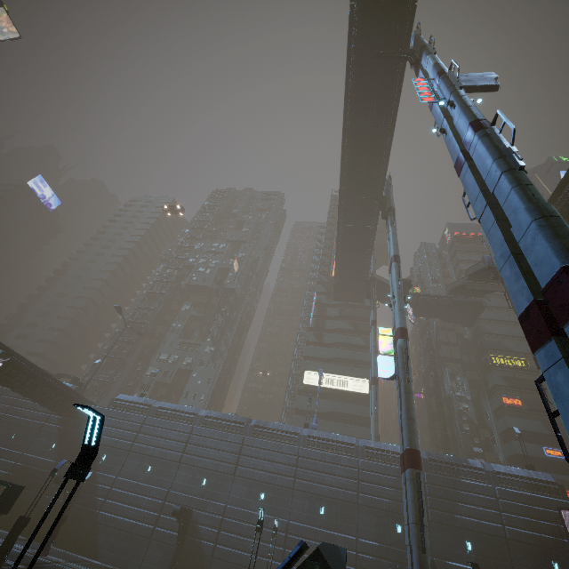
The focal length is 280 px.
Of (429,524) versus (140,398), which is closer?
(429,524)

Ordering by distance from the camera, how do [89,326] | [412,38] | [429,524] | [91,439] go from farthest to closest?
1. [89,326]
2. [412,38]
3. [429,524]
4. [91,439]

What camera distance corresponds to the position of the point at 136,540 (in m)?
25.7

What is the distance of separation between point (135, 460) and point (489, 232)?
121 feet

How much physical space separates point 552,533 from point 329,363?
30.5 metres

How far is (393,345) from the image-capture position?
75.9ft

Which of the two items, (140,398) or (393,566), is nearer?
(393,566)

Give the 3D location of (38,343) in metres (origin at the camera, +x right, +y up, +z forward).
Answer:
(-51.44, -12.37, 59.53)

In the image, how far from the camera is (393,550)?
23.7 metres

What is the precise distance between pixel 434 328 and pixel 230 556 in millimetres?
44468

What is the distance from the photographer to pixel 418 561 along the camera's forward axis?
14.2 metres

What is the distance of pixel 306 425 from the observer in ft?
110

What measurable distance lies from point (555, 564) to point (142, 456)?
3749 centimetres

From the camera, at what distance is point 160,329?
59.3m

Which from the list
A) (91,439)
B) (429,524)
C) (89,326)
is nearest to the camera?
(91,439)

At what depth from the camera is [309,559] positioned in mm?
6914

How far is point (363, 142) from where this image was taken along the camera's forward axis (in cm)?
3412

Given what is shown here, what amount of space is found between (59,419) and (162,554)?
19801 millimetres

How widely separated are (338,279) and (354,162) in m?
21.7

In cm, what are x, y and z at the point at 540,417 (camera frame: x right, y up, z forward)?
(3437, -1787, 3825)

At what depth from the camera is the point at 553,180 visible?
72.5 m

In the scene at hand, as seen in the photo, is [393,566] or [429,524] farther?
[429,524]

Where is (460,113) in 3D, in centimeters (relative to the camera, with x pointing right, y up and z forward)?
(834, 808, 1344)
